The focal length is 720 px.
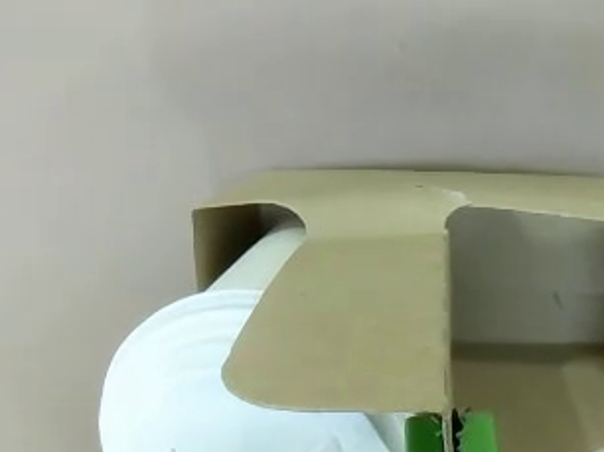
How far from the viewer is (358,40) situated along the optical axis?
31.8 cm

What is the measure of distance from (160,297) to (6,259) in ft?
0.312

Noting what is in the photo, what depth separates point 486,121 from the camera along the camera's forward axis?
313 millimetres

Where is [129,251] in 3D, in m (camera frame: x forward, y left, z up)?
(0.360, 0.089, -0.012)

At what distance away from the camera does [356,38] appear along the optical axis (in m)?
0.318

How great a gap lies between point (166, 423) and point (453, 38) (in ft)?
0.704

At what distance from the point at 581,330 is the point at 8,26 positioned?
330mm

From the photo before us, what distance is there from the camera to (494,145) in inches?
12.39

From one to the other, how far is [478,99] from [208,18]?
0.431ft

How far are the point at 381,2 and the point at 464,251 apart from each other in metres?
0.121

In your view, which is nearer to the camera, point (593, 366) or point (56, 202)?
point (593, 366)

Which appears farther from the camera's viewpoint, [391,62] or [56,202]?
[56,202]

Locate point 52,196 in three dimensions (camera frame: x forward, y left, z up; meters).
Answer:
(0.363, 0.132, 0.017)

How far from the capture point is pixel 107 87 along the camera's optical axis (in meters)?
0.346

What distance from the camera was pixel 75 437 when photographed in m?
0.392

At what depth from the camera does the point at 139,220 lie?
35.6 cm

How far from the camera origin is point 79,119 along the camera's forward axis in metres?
0.352

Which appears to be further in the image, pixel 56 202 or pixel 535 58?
pixel 56 202

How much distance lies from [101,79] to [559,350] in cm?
26.0

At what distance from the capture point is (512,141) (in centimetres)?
31.3

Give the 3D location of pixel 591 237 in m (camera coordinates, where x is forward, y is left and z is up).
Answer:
(0.312, -0.133, -0.004)
